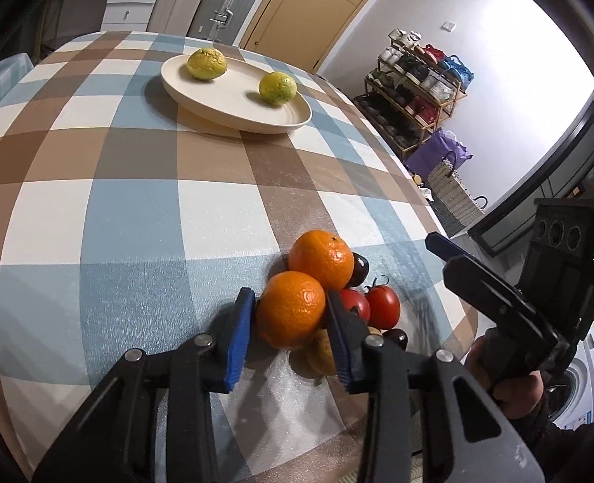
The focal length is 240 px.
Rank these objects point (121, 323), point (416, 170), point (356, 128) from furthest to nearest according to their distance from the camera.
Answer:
point (416, 170), point (356, 128), point (121, 323)

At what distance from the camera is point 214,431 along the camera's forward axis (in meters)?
0.086

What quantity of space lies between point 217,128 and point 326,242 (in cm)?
16.2

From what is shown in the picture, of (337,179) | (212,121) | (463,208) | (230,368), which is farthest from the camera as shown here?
(463,208)

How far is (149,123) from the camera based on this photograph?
0.166m

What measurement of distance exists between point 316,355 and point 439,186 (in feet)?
3.837

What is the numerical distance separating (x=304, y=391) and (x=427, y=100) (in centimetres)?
178.2

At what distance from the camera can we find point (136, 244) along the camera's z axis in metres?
0.116

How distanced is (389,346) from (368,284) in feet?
0.406

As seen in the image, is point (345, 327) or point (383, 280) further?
point (383, 280)

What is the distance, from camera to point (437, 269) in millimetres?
287

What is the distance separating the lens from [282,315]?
10.6 cm

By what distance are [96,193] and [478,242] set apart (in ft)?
8.936

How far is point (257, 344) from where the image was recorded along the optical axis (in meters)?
0.125

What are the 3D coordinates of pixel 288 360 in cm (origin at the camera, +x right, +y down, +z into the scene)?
(-0.4, 7.0, 12.9)

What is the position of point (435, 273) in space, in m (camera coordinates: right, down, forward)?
(0.185, 0.044, 0.279)

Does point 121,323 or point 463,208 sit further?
point 463,208

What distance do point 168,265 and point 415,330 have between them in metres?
0.215

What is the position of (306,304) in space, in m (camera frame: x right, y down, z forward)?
(0.005, 0.029, 0.109)

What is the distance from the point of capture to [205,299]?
0.124 m

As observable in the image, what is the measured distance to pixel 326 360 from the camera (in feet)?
0.384

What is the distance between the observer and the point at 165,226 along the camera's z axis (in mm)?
132
